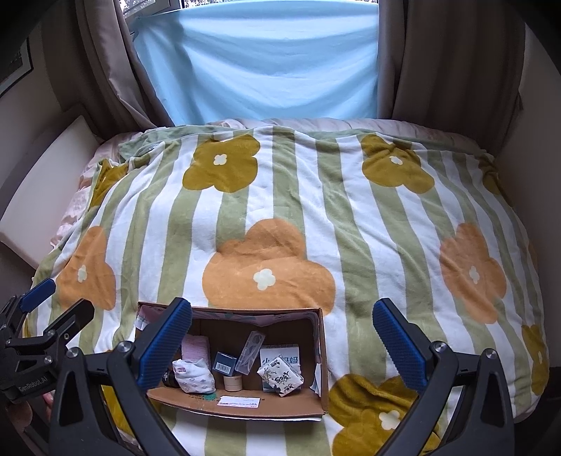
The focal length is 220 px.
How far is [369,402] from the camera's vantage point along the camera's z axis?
0.23m

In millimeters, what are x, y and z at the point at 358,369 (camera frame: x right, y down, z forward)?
(122, 210, 271)

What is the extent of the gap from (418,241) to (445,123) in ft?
1.99

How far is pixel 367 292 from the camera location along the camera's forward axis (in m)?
0.35

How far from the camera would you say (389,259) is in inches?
14.80

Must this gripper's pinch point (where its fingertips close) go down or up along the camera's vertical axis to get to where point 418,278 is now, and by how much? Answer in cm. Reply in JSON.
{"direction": "down", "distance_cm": 4.7}

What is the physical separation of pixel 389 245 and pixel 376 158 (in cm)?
26.5

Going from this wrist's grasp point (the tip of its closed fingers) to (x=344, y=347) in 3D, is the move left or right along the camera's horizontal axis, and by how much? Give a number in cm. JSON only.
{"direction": "right", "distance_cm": 10.1}

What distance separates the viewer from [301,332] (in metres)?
0.33

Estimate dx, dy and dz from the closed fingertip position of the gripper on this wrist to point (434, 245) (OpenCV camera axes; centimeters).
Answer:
(31.9, -1.3, 23.5)

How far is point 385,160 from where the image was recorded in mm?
510

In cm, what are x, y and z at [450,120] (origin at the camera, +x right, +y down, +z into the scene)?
(67.4, -44.9, 56.7)

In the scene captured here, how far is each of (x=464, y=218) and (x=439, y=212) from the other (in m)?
0.08

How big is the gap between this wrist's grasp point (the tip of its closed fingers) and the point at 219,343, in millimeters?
270

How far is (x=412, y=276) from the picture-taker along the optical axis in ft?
1.14

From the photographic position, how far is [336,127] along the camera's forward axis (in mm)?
623

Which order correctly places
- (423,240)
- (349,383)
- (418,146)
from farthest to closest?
(418,146) > (423,240) > (349,383)

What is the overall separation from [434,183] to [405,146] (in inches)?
6.23

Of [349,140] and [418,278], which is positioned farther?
[349,140]

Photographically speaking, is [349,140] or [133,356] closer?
[133,356]

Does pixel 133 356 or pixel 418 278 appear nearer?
pixel 133 356

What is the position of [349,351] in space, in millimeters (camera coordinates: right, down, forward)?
(110, 184, 293)

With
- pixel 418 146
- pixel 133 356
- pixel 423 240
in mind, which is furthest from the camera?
pixel 418 146

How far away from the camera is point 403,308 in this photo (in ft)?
1.05

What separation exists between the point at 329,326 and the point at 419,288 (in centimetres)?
18.5

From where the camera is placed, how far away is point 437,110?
60.3 centimetres

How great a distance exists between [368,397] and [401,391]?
0.180 feet
